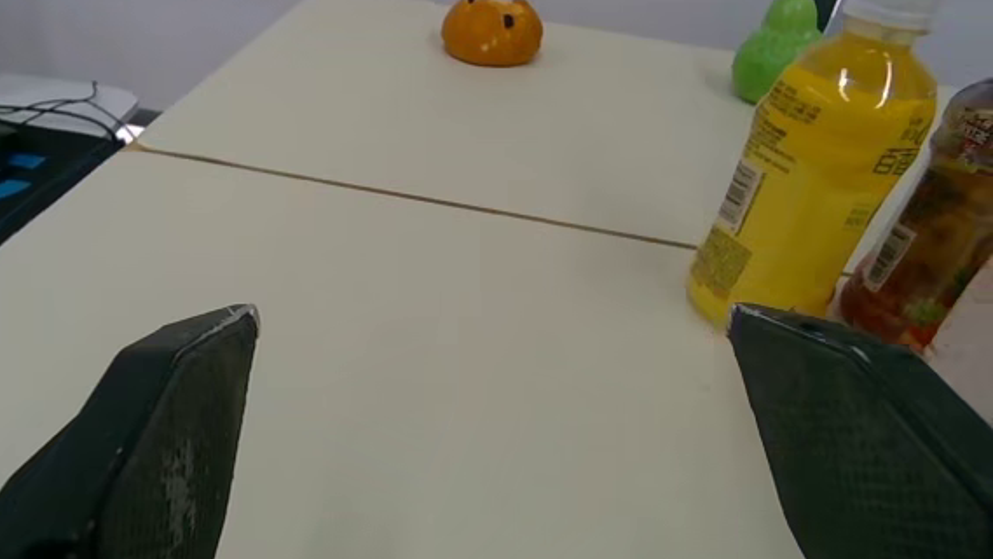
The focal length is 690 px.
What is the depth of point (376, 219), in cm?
35.1
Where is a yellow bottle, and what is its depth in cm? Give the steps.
Pixel: (801, 156)
Endpoints: (756, 109), (890, 187)
Size in pixels = sqrt((890 - 756)^2 + (187 - 109)^2) = 155 px
Real size: about 5.7 cm
Depth = focal length * real size / size in pixels = 690 * 5.7 / 155 = 25.4 cm
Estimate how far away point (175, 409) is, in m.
0.07
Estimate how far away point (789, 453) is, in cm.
8.7
